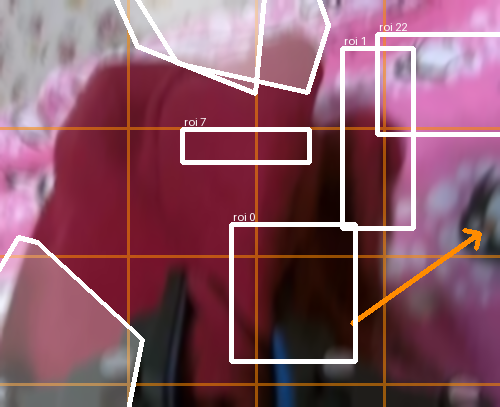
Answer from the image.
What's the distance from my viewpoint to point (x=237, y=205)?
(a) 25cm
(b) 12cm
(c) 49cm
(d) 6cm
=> b
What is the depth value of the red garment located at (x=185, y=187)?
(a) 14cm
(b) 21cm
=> a
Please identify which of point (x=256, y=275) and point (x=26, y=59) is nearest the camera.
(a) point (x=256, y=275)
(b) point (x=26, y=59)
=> a
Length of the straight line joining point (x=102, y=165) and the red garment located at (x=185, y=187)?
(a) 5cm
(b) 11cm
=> a
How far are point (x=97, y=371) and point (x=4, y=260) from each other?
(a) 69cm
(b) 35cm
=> b
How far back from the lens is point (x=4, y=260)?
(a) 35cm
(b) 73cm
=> a
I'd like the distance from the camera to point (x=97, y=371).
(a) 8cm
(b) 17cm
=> a
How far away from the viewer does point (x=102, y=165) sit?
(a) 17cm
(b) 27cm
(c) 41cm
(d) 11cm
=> a
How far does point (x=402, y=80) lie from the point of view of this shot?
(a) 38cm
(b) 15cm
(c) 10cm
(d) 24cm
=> d
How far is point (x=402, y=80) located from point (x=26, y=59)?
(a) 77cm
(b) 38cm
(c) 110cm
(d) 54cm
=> b
